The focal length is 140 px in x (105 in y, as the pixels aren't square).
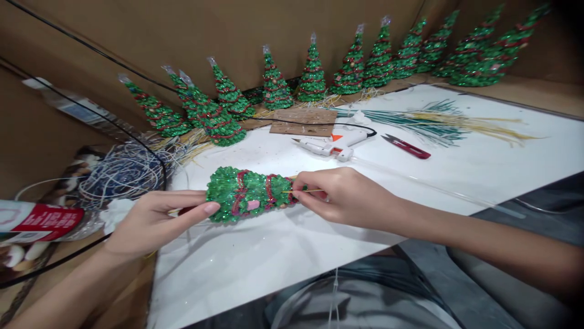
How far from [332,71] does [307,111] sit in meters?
0.244

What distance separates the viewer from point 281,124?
1.299ft

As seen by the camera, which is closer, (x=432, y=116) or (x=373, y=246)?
(x=373, y=246)

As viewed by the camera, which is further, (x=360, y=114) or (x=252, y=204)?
(x=360, y=114)

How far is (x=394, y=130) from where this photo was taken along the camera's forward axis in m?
0.322

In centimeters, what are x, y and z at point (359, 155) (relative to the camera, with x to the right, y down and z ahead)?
(15.0, -2.3, 29.3)

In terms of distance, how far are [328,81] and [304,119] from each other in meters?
0.260

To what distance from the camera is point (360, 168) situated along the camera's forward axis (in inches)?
10.47

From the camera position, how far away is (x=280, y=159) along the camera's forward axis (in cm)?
31.9

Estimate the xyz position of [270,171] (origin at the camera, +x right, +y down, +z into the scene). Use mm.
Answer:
(-33, 20, 297)

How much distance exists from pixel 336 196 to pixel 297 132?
279mm

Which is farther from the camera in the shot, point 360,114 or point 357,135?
point 360,114

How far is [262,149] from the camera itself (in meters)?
0.350

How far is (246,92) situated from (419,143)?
53.0 centimetres

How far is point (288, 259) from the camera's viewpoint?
0.185m

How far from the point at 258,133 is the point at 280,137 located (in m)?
0.072

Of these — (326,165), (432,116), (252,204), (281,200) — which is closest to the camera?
(252,204)

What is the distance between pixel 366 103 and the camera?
42.8 centimetres

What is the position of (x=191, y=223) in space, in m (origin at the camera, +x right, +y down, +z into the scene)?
(-0.097, 0.082, 0.146)

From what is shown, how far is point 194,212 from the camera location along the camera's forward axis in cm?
14.5

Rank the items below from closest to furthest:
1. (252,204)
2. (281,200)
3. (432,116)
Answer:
(252,204) → (281,200) → (432,116)

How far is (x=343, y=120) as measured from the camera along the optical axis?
380 millimetres

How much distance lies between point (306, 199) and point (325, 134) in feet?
0.808
